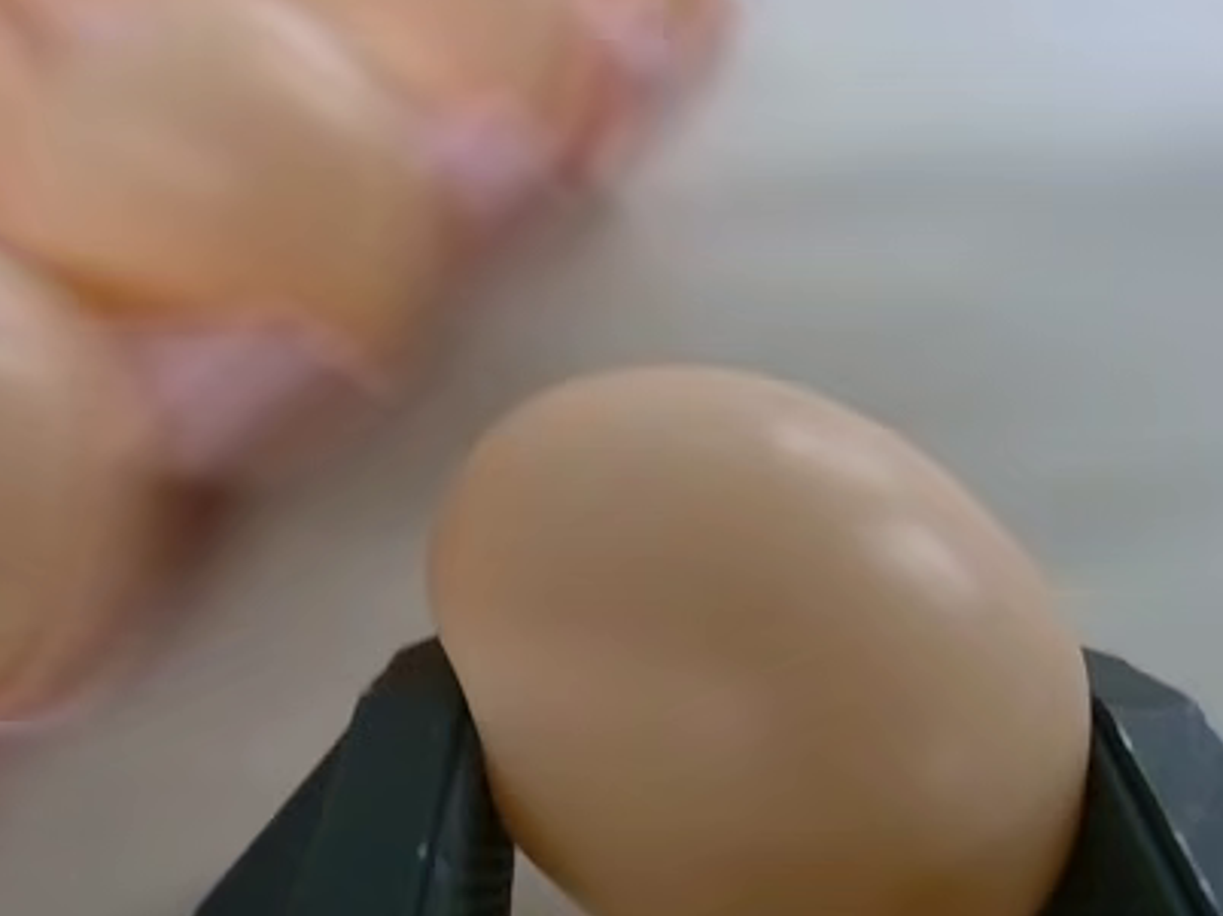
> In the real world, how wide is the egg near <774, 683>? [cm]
4.8
